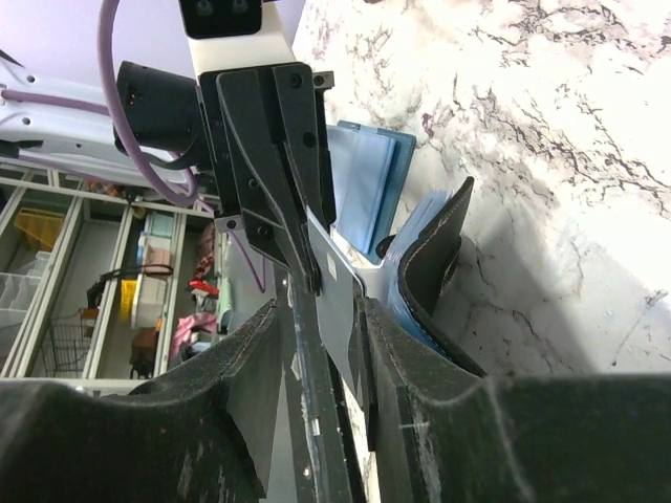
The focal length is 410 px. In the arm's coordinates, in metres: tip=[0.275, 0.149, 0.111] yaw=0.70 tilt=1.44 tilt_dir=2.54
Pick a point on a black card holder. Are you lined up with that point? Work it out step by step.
Black card holder: pixel (427, 266)
Going straight down, the gripper lands at: (527, 330)
Gap right in the picture ≈ 0.006 m (measured in the arm's xy plane; from this camera angle, the point appears left of the landing spot)
Gap up in the picture ≈ 0.020 m
Picture right, in the arm's axes = (cos(yaw), sin(yaw)) = (cos(0.70), sin(0.70)) = (0.765, 0.644)
Picture up, in the arm's axes = (-sin(yaw), cos(yaw)) = (-0.644, 0.765)
Move = gap right * picture right + gap up * picture up = 0.006 * (0.765, 0.644) + 0.020 * (-0.644, 0.765) = (-0.008, 0.019) m
Goal = tip + move = (0.275, 0.149) + (-0.008, 0.019) = (0.267, 0.168) m
Distance to move = sqrt((-0.008)^2 + 0.019^2) = 0.021 m
Lined up (within 0.02 m)? 0.021 >= 0.02, so no
